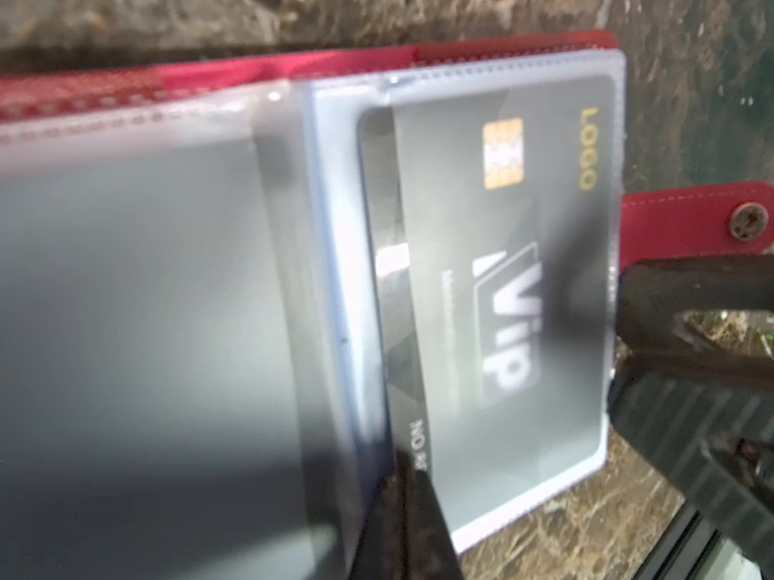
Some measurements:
- Estimate depth: the dark grey VIP card at (506, 174). Tell me briefly.
- In camera coordinates, the dark grey VIP card at (506, 174) has a depth of 8.7 cm.
- What is the true length of the dark grey VIP card at (506, 174), not its size in pixels? Tell me briefly.
- Along its longest axis, the dark grey VIP card at (506, 174) measures 8.0 cm.
